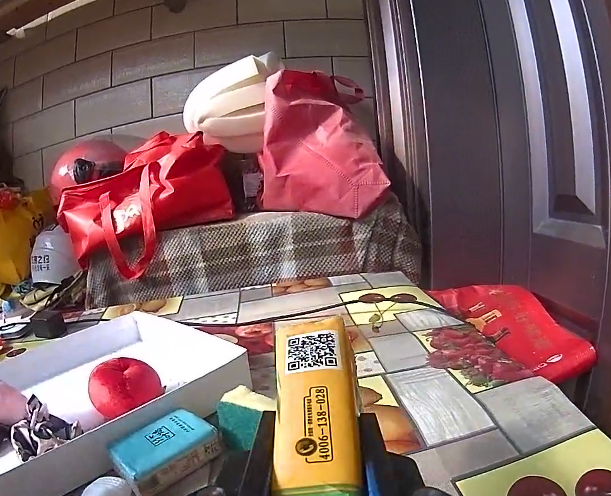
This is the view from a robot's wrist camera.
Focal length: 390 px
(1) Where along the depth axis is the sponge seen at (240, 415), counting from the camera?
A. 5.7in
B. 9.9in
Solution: B
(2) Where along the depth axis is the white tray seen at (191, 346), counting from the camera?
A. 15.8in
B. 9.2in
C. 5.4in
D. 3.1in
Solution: A
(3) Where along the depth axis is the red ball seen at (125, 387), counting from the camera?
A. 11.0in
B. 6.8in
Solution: A
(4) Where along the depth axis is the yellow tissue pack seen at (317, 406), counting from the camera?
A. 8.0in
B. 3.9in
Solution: B
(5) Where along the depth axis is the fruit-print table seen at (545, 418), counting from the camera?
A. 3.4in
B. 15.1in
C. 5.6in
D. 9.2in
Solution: D
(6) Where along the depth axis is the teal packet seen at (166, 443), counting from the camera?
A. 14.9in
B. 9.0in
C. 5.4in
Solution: B
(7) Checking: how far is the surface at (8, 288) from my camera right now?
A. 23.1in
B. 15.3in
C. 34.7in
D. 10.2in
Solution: C
